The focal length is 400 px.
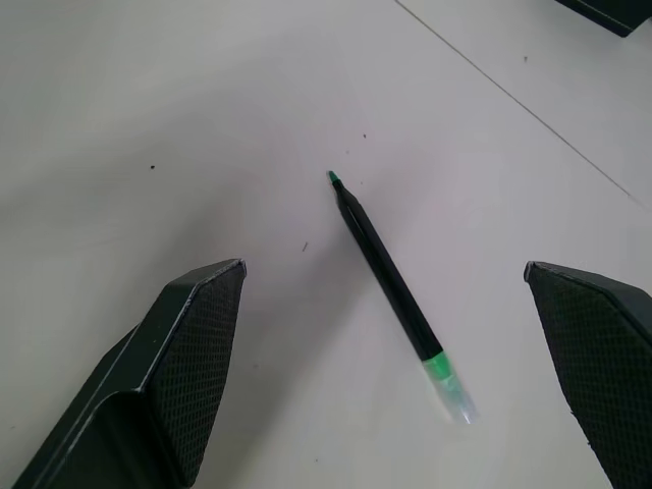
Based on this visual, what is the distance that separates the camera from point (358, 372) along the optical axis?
15.8cm

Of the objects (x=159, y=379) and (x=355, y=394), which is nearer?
(x=159, y=379)

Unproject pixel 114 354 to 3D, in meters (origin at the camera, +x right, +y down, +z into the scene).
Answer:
(-0.032, 0.017, 0.062)

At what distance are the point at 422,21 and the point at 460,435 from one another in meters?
0.251

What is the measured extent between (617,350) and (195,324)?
0.073 meters

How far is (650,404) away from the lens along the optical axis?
0.199 ft

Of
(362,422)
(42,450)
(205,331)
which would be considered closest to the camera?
(42,450)

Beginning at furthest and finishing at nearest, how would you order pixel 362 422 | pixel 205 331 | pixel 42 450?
pixel 362 422, pixel 205 331, pixel 42 450

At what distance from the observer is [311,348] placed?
0.153 m

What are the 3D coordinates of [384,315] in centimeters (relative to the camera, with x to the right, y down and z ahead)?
(2.7, 3.1, 17.2)

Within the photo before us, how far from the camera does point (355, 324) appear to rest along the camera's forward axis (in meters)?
0.165

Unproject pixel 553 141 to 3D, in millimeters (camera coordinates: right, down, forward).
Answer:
(163, -72, 279)

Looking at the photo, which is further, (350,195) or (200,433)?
(350,195)

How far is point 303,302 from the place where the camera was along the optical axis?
0.160 meters

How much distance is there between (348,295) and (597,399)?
104 mm

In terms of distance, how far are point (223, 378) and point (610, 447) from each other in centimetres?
7.3

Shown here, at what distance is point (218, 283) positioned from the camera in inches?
3.26

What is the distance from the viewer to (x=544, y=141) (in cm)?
27.5

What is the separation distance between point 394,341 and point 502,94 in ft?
0.674

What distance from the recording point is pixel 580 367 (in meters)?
0.078

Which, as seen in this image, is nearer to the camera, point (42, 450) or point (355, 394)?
point (42, 450)

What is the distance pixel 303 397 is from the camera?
144 millimetres

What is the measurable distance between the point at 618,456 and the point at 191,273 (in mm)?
85
